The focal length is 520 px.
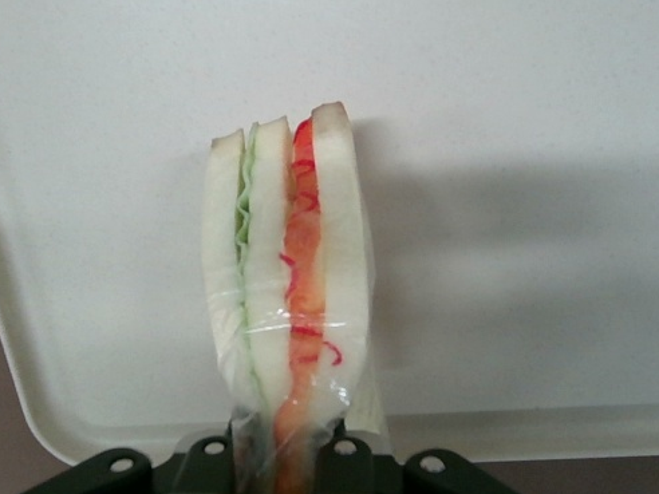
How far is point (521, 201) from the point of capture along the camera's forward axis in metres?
0.209

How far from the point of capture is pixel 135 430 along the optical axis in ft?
0.849

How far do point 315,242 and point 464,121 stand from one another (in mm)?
100

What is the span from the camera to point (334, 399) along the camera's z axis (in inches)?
4.94

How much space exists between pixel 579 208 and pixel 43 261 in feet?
0.771

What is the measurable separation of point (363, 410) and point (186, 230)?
12.4 cm

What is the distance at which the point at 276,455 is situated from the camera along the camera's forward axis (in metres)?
0.122

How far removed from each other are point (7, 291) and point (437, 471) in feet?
0.733

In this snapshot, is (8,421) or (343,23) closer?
(343,23)

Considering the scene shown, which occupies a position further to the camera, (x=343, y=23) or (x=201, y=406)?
(x=201, y=406)

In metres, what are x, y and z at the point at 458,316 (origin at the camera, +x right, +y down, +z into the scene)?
(0.056, 0.030, 0.225)

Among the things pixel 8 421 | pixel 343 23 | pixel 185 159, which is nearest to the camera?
pixel 343 23

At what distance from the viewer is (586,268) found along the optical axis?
0.701 feet

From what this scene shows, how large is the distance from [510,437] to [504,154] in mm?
130

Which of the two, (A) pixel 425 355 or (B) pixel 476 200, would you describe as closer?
(B) pixel 476 200

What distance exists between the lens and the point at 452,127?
204 mm

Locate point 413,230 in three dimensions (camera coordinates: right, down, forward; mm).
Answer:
(35, -7, 217)

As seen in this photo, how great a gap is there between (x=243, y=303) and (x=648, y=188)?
16.8cm

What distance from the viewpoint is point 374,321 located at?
0.230 metres

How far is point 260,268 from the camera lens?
0.442 feet

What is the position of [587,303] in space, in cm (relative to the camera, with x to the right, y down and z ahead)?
(10.9, 2.4, 21.8)

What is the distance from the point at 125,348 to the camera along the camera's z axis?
0.247m

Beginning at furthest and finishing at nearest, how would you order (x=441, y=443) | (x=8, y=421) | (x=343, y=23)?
1. (x=8, y=421)
2. (x=441, y=443)
3. (x=343, y=23)
